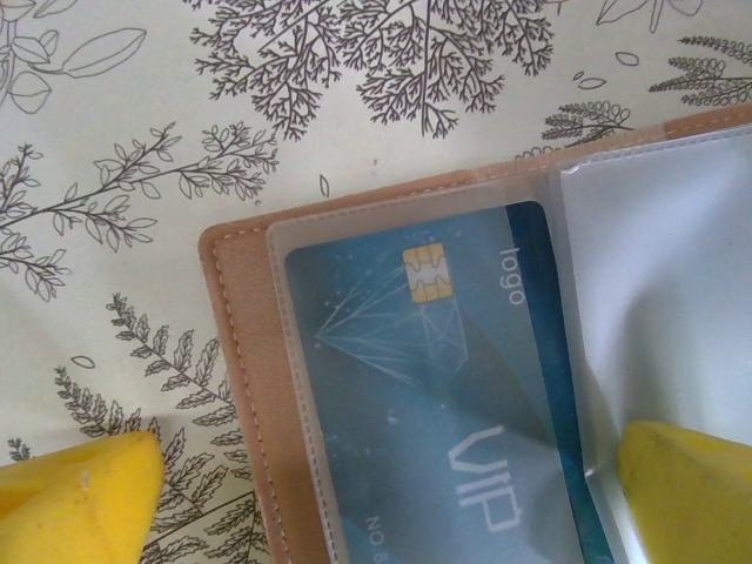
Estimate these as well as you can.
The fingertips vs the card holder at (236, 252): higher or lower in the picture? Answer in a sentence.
In the picture, the fingertips appear lower than the card holder at (236, 252).
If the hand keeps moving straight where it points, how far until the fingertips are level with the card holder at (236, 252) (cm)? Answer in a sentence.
The forward distance from the fingertips along the tool axis to the card holder at (236, 252) is 2.4 cm.
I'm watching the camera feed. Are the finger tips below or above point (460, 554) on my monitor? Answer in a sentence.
In the frame, the finger tips are above point (460, 554).
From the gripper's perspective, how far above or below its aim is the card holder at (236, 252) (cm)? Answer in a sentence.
Viewed through the wrist-mounted camera, the card holder at (236, 252) is displaced vertically from the gripper's boresight by 3.4 cm up.
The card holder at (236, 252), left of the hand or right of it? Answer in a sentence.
Measured against the claw, the card holder at (236, 252) lies left.
